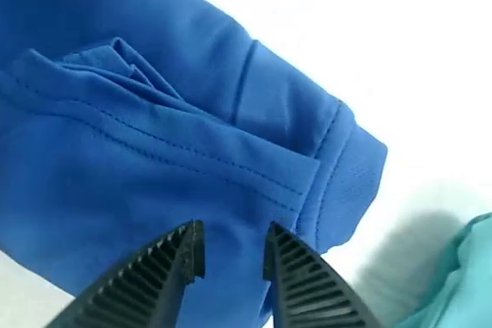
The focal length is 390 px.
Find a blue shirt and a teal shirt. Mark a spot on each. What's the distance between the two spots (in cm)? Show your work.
Blue shirt: pixel (114, 163), depth ≈ 13.2 cm
Teal shirt: pixel (457, 309), depth ≈ 14.2 cm
Offset in the image plane ≈ 13.3 cm
Depth offset = 14.2 − 13.2 = 1.0 cm
Total distance = √(offset in the image plane² + depth offset²) = √(13.3² + 1.0²) = 13.3 cm
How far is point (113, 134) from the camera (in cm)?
13.0
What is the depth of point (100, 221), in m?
0.136
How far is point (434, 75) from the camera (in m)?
0.169
